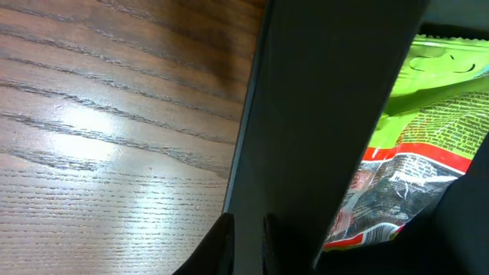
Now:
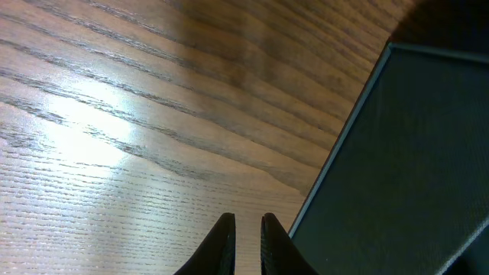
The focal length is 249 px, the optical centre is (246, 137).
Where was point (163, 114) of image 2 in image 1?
[6, 98]
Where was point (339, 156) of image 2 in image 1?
[248, 126]
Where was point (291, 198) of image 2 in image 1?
[210, 182]
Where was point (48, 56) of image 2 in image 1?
out of view
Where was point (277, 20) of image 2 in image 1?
out of view
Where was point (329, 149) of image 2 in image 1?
[238, 119]
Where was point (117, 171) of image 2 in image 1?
out of view
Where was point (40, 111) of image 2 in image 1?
out of view
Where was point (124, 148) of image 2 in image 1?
out of view
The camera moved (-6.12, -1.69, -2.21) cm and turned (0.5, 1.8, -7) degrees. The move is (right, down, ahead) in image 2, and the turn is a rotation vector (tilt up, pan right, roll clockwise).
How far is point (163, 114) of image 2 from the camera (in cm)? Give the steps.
Match in image 1: (6, 98)
Lens distortion: small
With the camera's turn undone = (6, 98) rotated by (-0.5, -1.8, 7) degrees = (-2, 69)
Disparity in x = -2 − 163 = -165 px
Pixels from centre = -2 − 246 = -248 px
Depth = (focal length × move right − pixels from centre × move ahead) ÷ disparity = (249 × (-6.12) − (-248) × (-2.21)) ÷ (-165) = (-1523.88 − 548.08) ÷ (-165) = -2071.96 ÷ (-165) = 12.6 cm
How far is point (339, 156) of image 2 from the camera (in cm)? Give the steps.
Match in image 1: (248, 126)
Lens distortion: small
With the camera's turn undone = (248, 126) rotated by (-0.5, -1.8, 7) degrees = (241, 128)
Disparity in x = 241 − 339 = -98 px
Pixels from centre = 241 − 246 = -5 px
Depth = (focal length × move right − pixels from centre × move ahead) ÷ disparity = (249 × (-6.12) − (-5) × (-2.21)) ÷ (-98) = (-1523.88 − 11.05) ÷ (-98) = -1534.93 ÷ (-98) = 15.7 cm
